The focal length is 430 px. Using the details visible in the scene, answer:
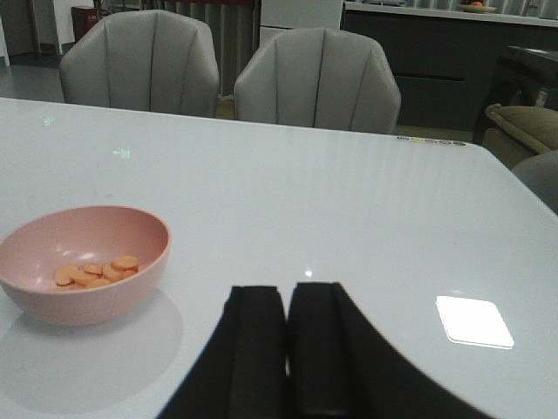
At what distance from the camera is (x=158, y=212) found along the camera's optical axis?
1.746 ft

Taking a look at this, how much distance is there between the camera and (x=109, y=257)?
41.1cm

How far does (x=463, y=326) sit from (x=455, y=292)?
0.162 feet

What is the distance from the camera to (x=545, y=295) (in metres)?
0.440

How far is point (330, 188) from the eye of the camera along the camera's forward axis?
25.04 inches

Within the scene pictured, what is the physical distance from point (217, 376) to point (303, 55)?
1.304 m

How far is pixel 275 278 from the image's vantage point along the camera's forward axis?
429mm

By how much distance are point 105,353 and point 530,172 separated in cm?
69.3

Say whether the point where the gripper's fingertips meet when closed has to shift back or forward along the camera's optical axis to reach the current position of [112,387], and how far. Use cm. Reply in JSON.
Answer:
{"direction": "forward", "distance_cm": 18.6}

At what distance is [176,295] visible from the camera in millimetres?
395

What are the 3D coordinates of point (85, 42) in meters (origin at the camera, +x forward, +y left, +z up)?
(1.292, 0.571, 0.468)

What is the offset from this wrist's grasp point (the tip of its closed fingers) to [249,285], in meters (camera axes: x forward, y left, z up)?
(0.299, 0.029, -0.051)

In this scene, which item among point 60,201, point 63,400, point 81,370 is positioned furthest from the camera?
point 60,201

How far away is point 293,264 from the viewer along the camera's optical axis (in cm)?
45.3

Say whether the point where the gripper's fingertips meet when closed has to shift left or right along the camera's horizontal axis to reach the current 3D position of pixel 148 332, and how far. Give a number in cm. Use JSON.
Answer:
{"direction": "left", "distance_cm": 10.7}

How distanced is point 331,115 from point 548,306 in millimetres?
952

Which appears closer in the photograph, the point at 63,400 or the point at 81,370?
the point at 63,400

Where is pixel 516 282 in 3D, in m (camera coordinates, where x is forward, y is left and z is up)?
(0.457, -0.253, -0.087)

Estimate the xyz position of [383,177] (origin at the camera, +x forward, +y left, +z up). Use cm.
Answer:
(69.0, -17.1, 3.5)

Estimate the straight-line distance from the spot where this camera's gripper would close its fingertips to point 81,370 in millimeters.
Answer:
260

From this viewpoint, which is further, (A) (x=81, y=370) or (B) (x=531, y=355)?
(B) (x=531, y=355)

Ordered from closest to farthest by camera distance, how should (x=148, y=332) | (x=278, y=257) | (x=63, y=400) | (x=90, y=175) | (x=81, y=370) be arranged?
1. (x=63, y=400)
2. (x=81, y=370)
3. (x=148, y=332)
4. (x=278, y=257)
5. (x=90, y=175)

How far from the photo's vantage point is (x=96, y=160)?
26.18 inches

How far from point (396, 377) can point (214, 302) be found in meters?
0.331

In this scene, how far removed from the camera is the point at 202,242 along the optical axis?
18.83 inches

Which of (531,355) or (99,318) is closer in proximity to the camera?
(99,318)

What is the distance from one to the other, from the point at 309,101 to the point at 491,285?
0.957 metres
